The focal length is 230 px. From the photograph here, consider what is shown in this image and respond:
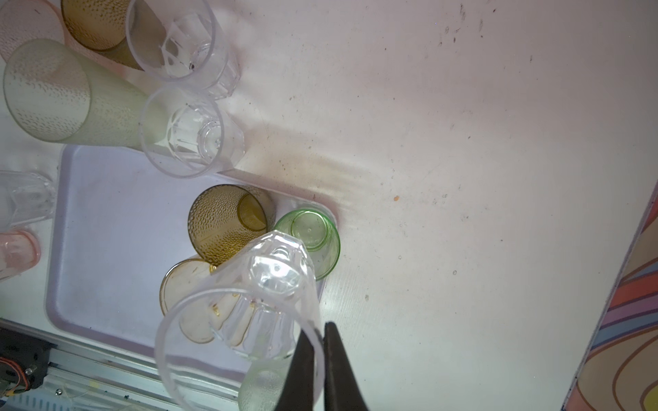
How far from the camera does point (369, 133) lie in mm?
300

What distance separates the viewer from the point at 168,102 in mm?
231

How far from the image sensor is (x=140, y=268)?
33.1 cm

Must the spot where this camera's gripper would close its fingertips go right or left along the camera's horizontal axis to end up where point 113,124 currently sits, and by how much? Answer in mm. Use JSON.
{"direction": "left", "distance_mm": 192}

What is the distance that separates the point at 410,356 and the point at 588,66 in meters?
0.415

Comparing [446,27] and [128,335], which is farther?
[128,335]

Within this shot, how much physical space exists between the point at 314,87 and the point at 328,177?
109 millimetres

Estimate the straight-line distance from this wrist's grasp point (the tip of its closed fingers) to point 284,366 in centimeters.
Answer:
1.9

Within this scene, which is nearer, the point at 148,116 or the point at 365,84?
the point at 148,116

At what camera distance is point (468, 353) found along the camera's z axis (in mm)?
329

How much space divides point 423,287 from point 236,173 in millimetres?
296

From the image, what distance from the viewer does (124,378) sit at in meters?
0.355

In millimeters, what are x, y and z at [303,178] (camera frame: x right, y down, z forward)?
(-16, -33, 310)

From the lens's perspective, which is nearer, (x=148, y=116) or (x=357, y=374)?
(x=148, y=116)

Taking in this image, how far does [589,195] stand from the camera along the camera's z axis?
29.8cm

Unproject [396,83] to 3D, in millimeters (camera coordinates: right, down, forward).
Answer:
(103, -144, 292)

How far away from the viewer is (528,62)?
11.18 inches

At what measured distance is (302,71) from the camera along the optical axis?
0.295 m

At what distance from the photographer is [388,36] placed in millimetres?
286

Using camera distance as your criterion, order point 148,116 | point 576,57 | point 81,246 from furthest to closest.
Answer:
point 81,246, point 576,57, point 148,116

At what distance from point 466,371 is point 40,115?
1.819 feet

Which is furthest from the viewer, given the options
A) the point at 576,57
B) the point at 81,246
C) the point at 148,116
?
the point at 81,246

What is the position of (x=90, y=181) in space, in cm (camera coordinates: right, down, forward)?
(-30.9, -3.1, 31.9)

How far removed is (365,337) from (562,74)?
40.6 centimetres

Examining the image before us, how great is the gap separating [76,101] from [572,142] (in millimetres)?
537

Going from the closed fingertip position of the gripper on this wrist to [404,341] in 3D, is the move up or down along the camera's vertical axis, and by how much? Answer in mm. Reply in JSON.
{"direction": "down", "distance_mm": 133}

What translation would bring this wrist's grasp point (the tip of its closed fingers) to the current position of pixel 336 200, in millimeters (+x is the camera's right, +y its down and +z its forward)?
(30, -55, 217)
